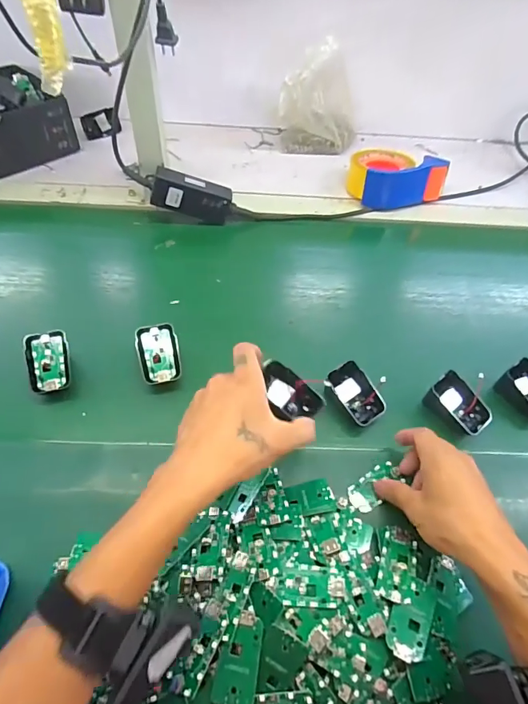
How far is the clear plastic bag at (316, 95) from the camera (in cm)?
77.2
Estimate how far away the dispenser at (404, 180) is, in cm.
72.8
